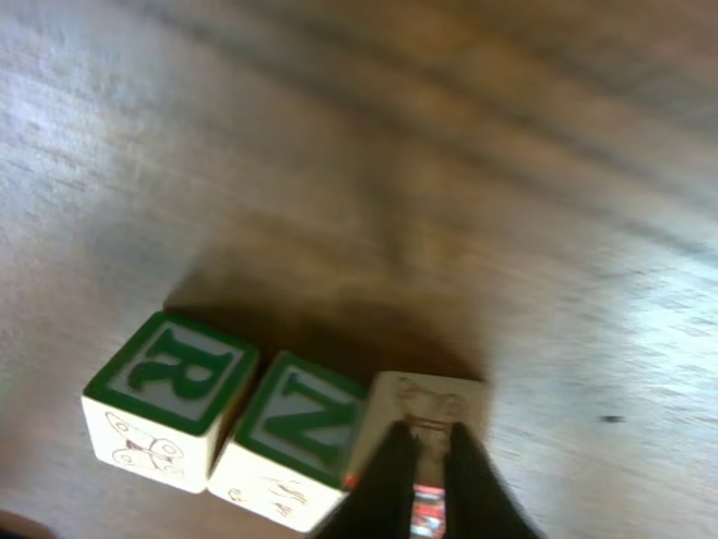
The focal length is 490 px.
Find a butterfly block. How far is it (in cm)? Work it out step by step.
Pixel: (163, 396)
Edge pixels: (134, 471), (192, 322)
Span in pixels = sqrt((192 - 134)**2 + (471 - 322)**2) = 160 px
True span ~ 4.0 cm
Distance = focal length * true span / span in pixels = 490 * 4.0 / 160 = 12.2 cm
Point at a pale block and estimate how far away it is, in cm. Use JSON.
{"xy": [428, 402], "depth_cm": 11.7}
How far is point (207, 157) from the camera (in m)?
0.100
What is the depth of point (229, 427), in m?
0.126
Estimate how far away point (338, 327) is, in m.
0.122
